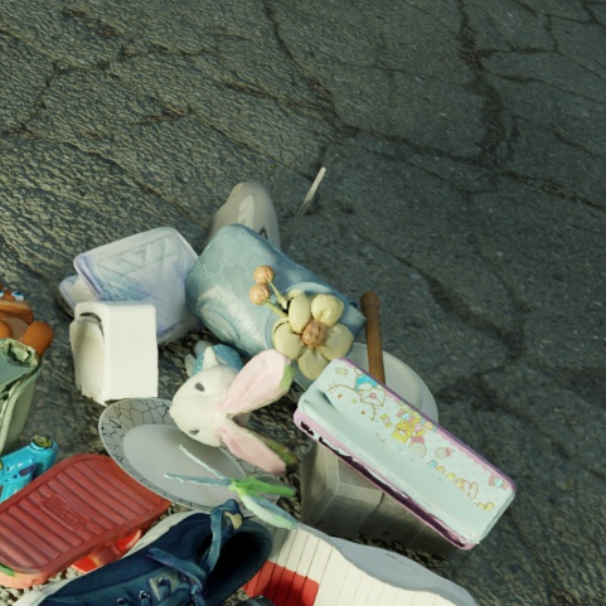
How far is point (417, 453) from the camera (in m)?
1.06
